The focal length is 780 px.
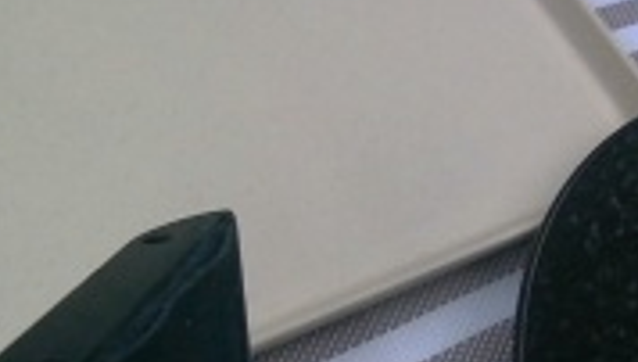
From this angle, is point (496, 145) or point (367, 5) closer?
point (496, 145)

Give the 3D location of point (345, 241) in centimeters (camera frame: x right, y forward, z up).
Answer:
(0.8, 21.8, -1.7)

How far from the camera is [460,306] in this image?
0.211m

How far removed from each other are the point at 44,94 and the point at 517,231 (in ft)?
0.455

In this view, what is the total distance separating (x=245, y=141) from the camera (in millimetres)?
235

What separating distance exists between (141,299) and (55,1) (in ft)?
0.660

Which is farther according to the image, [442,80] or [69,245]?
[442,80]

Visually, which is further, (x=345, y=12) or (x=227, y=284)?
(x=345, y=12)

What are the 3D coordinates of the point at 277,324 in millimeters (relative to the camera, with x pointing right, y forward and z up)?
(-10, 203, -36)

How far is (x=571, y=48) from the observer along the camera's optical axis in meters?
0.259

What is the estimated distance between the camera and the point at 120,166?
229 mm

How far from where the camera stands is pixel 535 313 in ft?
0.611

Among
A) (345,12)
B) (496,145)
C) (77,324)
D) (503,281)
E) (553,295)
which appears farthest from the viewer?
(345,12)

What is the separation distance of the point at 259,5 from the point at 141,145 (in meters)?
0.064

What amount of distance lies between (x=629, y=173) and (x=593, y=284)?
3.8cm

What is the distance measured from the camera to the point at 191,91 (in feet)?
0.799

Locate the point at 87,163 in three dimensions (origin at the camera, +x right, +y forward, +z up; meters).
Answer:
(-0.061, 0.229, 0.005)

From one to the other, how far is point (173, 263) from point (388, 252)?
5.32 inches

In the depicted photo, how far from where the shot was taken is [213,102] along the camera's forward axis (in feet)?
0.794

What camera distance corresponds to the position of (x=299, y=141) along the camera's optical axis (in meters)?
0.236

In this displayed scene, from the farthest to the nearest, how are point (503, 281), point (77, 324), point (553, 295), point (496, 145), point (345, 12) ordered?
point (345, 12) → point (496, 145) → point (503, 281) → point (553, 295) → point (77, 324)

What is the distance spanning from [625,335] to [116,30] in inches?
6.88

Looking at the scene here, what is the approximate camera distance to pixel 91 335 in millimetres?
74
